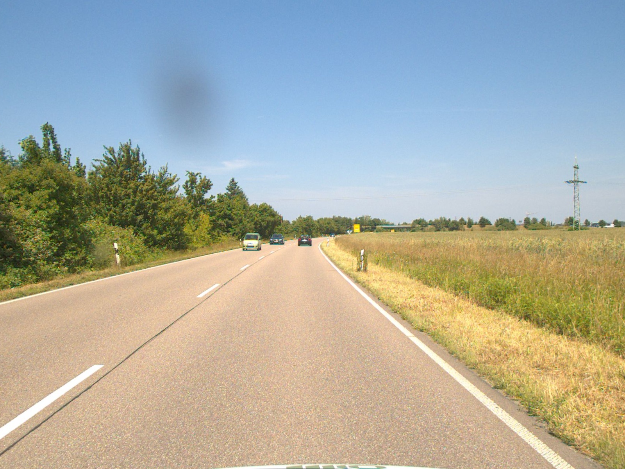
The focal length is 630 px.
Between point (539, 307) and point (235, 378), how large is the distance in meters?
6.31

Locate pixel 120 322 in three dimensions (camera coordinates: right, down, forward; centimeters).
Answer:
(-331, 145, 1084)

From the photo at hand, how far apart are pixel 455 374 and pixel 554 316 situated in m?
4.14

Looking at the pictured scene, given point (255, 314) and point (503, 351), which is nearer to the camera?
point (503, 351)

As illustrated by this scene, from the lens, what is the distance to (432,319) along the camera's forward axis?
35.3 feet

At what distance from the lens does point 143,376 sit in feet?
22.1

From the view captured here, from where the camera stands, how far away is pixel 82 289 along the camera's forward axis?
681 inches

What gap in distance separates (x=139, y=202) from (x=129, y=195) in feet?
3.73

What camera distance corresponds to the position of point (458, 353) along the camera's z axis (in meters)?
8.15

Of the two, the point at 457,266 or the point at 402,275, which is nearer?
the point at 457,266

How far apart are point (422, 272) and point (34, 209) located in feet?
48.5

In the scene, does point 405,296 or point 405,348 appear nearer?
point 405,348

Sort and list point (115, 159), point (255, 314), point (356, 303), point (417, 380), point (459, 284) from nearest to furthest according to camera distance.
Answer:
point (417, 380) < point (255, 314) < point (356, 303) < point (459, 284) < point (115, 159)

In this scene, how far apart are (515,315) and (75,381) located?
333 inches

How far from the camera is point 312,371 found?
7224 mm

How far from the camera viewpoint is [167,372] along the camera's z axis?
7004 millimetres

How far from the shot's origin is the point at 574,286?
33.4 feet

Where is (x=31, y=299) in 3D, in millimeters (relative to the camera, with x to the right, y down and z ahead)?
(-6502, 1428, 14512)

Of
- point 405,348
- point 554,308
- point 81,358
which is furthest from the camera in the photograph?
point 554,308

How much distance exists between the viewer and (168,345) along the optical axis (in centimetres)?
861

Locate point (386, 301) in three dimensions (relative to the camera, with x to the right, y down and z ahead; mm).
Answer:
(1688, 1443, 14364)

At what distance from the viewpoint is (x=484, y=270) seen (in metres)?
16.6

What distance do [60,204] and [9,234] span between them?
591 centimetres
